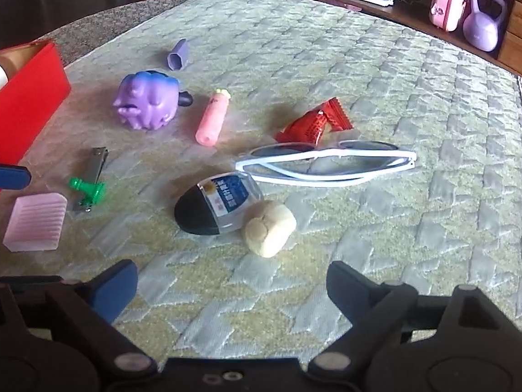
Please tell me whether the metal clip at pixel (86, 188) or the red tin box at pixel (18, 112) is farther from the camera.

the red tin box

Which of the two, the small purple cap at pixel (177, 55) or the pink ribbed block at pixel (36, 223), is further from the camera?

the small purple cap

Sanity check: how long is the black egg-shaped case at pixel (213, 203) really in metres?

0.055 meters

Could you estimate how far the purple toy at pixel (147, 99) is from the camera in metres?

0.242 meters

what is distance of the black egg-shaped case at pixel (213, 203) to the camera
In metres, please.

0.200 meters

